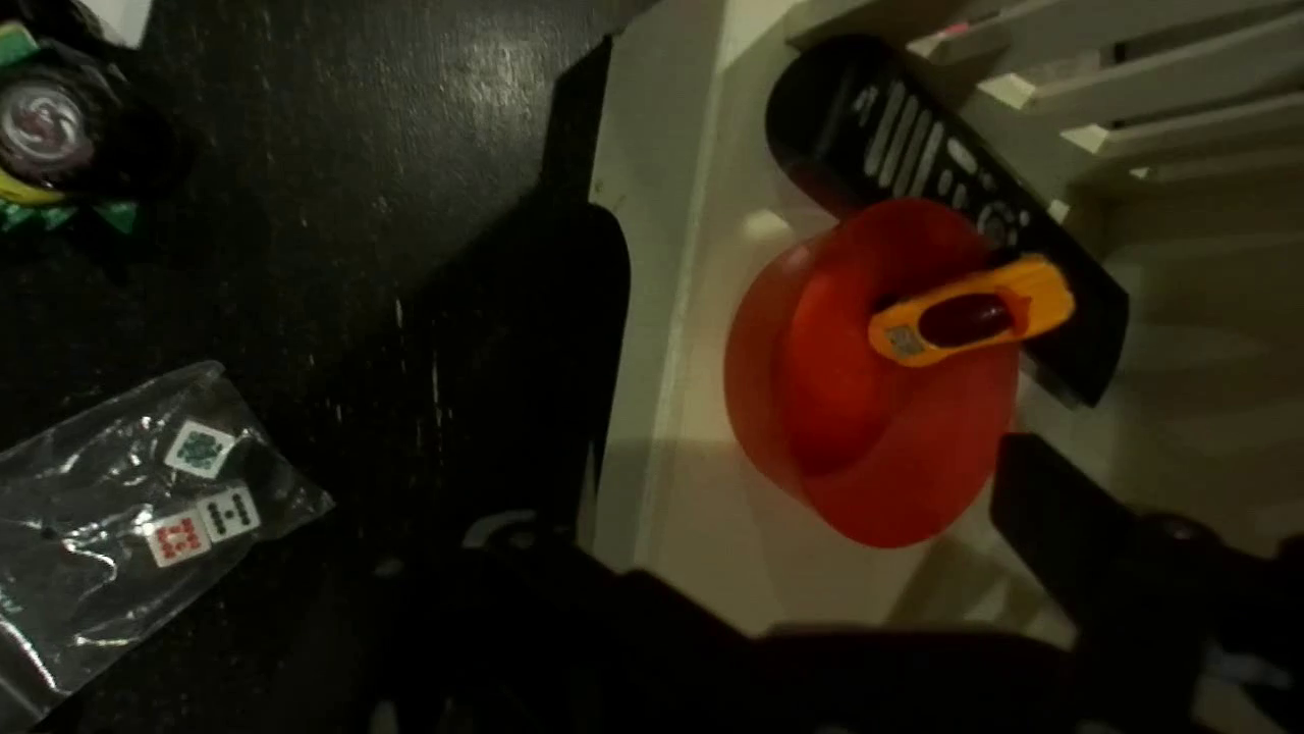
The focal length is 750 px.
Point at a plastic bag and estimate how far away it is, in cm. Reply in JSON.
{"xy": [205, 490], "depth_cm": 24.9}
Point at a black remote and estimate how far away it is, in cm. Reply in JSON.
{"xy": [959, 185], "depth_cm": 28.4}
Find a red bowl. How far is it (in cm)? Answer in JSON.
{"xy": [877, 459], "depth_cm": 30.0}
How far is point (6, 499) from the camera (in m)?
0.23
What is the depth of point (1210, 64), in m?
0.25
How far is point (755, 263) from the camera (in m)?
0.27
